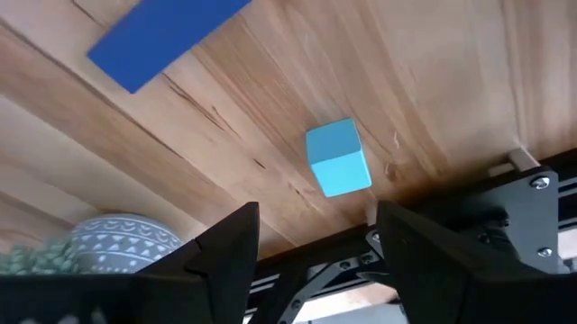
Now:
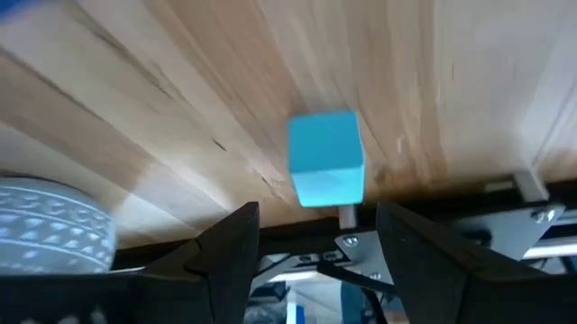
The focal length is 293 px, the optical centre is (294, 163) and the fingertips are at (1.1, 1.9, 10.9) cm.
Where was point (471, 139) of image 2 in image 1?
[456, 128]
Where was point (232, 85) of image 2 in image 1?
[264, 115]
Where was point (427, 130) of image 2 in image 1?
[414, 124]
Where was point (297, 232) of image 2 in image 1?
[335, 242]
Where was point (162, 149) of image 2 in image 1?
[219, 175]
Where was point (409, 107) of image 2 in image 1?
[392, 107]
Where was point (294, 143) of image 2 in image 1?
[311, 145]
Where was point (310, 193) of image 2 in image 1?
[330, 183]
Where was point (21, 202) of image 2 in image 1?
[124, 227]
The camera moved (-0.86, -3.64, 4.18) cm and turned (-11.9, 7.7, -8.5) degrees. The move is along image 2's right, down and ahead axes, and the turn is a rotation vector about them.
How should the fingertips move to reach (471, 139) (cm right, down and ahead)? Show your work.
Same point in image 1: (456, 128)
Lens distortion: small
Corrected for the turn = (456, 128) rotated by (11.9, -7.7, 8.5) degrees = (420, 90)
Parallax in x = 420 - 471 = -51 px
Pixels from centre = 420 - 294 = 126 px
Depth = (focal length · move right - pixels from centre · move ahead) / parallax = (293 · (-0.86) - 126 · 4.18) / (-51) = (-251.98 - 526.68) / (-51) = -778.66 / (-51) = 15.3 cm
Right of the camera = (x - centre x) · depth / focal length = (471 - 294) · 15.3 / 293 = 9.2 cm
Down from the camera = (y - centre y) · depth / focal length = (139 - 163) · 15.3 / 293 = -1.3 cm
From the fingertips = (right, down, depth) - fingertips = (9.2, -1.3, 15.3) - (1.1, 1.9, 10.9) = (8.1, -3.2, 4.4) cm
Would closing now pinch that exact spot? no
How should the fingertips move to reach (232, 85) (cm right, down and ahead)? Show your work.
Same point in image 1: (264, 115)
Lens distortion: small
Corrected for the turn = (264, 115) rotated by (11.9, -7.7, 8.5) degrees = (233, 40)
Parallax in y = 40 - 85 = -45 px
Pixels from centre = 40 - 163 = -123 px
Depth = (focal length · move down - pixels from centre · move ahead) / parallax = (293 · (-3.64) - (-123) · 4.18) / (-45) = (-1066.52 - (-514.14)) / (-45) = -552.38 / (-45) = 12.3 cm
Right of the camera = (x - centre x) · depth / focal length = (232 - 294) · 12.3 / 293 = -2.6 cm
Down from the camera = (y - centre y) · depth / focal length = (85 - 163) · 12.3 / 293 = -3.3 cm
From the fingertips = (right, down, depth) - fingertips = (-2.6, -3.3, 12.3) - (1.1, 1.9, 10.9) = (-3.7, -5.2, 1.4) cm
Would closing now pinch that exact spot? no
